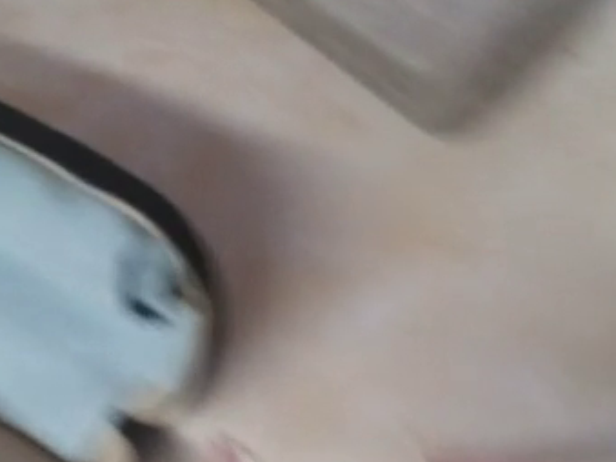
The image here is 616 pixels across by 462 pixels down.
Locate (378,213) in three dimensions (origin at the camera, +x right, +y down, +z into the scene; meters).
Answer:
(0.017, -0.004, 0.221)

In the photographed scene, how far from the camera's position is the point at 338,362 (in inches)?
8.21

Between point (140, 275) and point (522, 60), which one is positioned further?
point (522, 60)

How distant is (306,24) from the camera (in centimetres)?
23.2

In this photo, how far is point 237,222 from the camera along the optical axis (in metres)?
0.232

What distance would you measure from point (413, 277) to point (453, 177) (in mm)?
26

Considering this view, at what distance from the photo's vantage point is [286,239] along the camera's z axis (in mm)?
226

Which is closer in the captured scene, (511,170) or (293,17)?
(511,170)

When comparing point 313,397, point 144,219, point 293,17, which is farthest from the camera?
point 293,17

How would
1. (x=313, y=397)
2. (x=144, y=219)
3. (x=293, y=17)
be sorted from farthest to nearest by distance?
(x=293, y=17) > (x=313, y=397) > (x=144, y=219)

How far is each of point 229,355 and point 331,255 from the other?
1.33 inches

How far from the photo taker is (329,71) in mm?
242

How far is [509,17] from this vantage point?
0.197 m

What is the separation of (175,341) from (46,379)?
0.044 metres

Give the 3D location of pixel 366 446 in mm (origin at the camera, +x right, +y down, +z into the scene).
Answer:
(13, 47, 198)

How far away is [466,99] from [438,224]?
0.030 meters

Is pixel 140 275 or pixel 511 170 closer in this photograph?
pixel 140 275

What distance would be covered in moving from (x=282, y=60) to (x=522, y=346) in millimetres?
103

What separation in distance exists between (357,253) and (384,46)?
1.95 inches

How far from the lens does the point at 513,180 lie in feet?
0.701

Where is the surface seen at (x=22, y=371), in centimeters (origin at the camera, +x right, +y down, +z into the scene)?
(-7.1, 3.5, 22.5)

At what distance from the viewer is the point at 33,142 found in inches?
7.92

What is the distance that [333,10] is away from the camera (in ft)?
0.680
